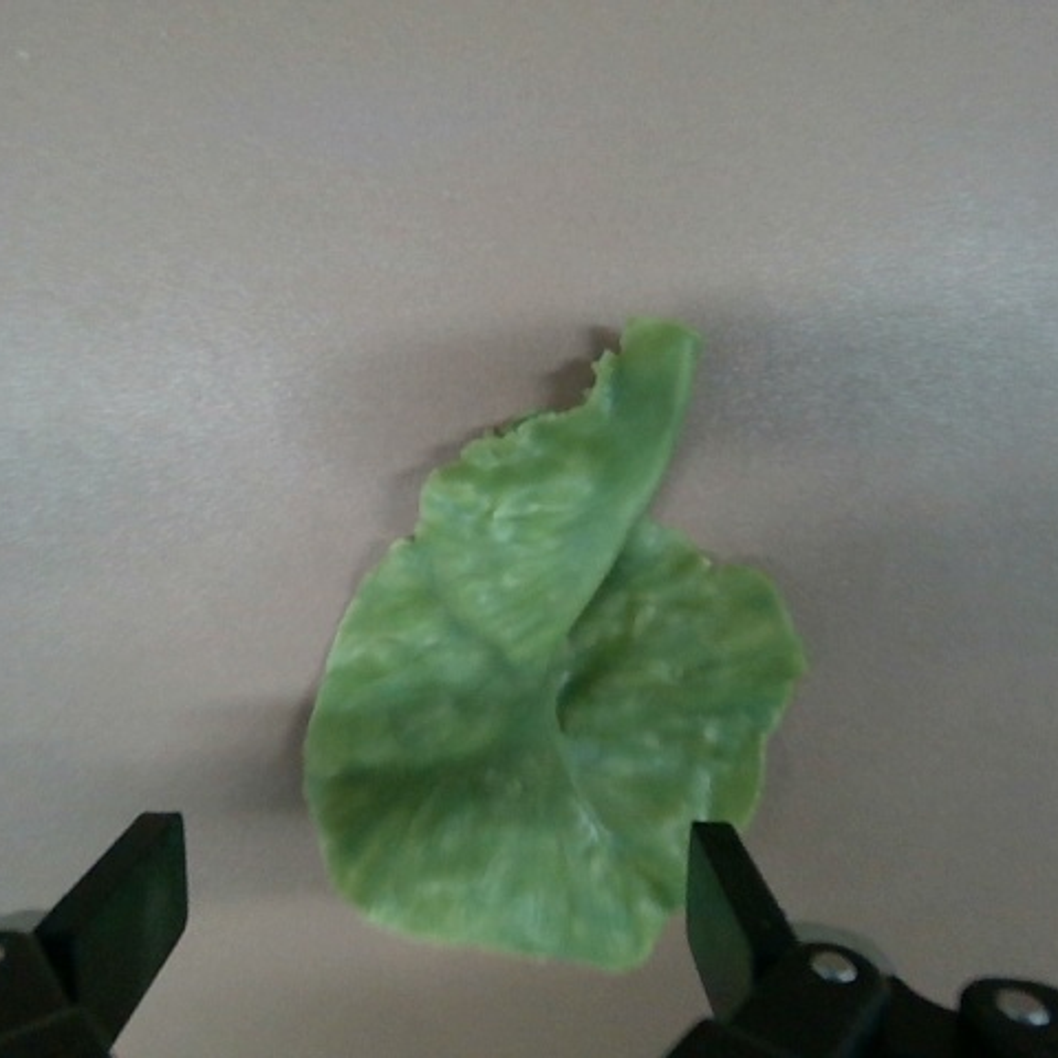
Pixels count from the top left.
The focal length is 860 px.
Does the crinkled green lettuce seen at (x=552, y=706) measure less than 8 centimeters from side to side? no
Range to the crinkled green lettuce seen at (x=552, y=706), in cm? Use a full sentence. From where the picture was taken, the crinkled green lettuce seen at (x=552, y=706) is about 19.5 centimeters away.
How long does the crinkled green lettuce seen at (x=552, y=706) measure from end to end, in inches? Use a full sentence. In real life, the crinkled green lettuce seen at (x=552, y=706) is about 5.8 inches long.
